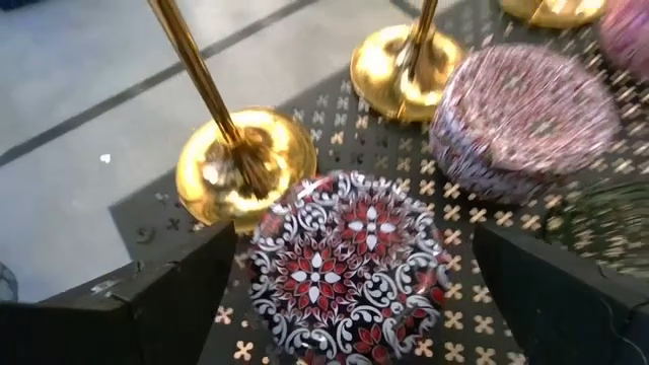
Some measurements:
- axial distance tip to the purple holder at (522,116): 2.6 centimetres
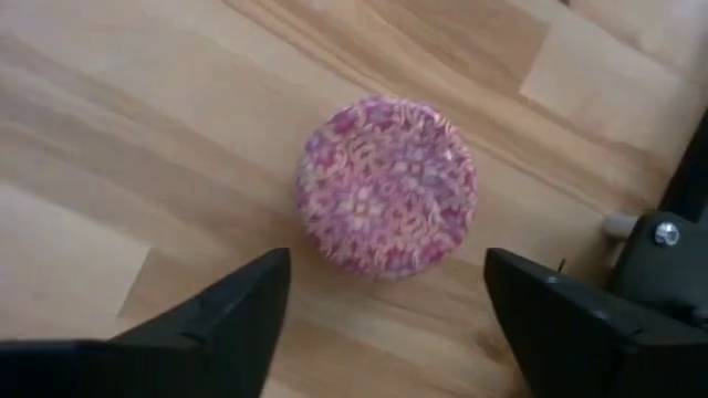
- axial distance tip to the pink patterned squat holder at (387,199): 1.3 centimetres
